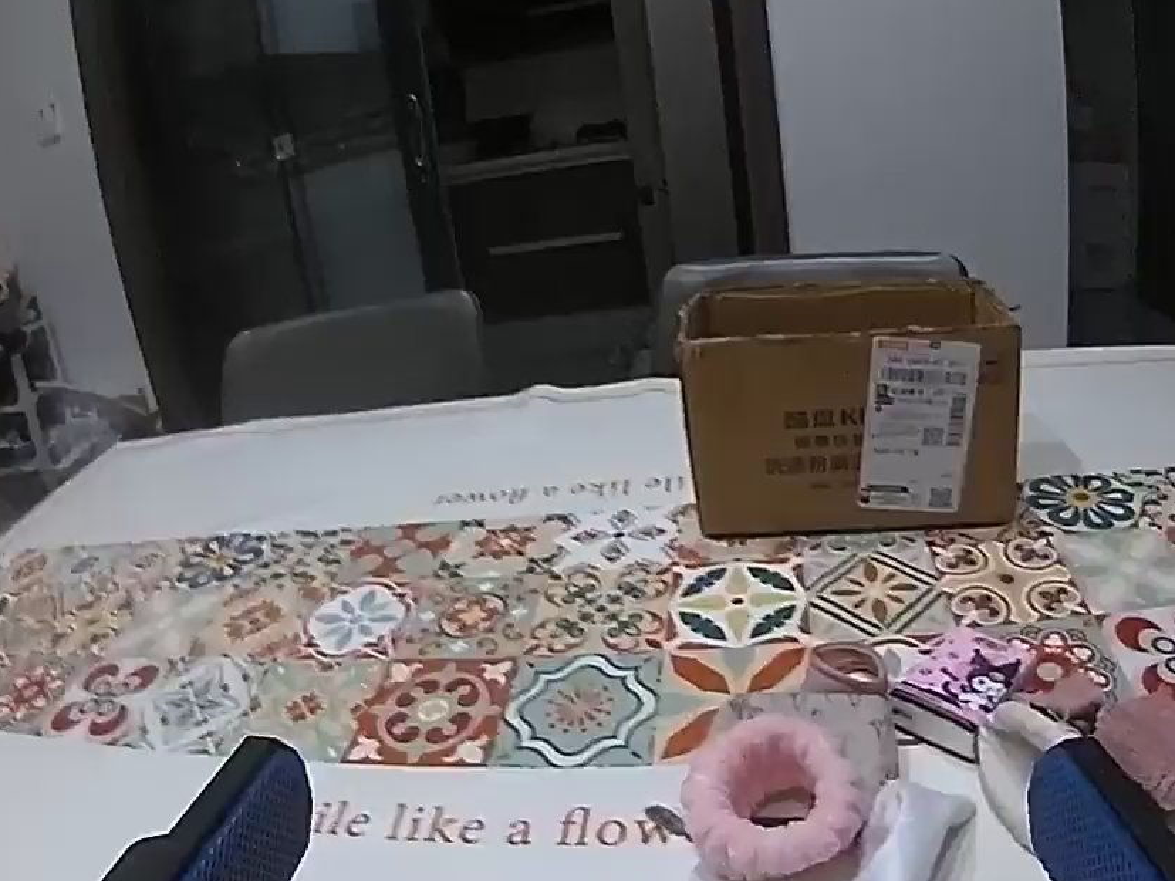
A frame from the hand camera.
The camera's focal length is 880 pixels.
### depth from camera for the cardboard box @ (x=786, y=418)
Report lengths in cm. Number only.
58.1

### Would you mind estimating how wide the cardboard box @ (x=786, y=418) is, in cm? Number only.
22.6

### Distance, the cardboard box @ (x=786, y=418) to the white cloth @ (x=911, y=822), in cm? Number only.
31.0

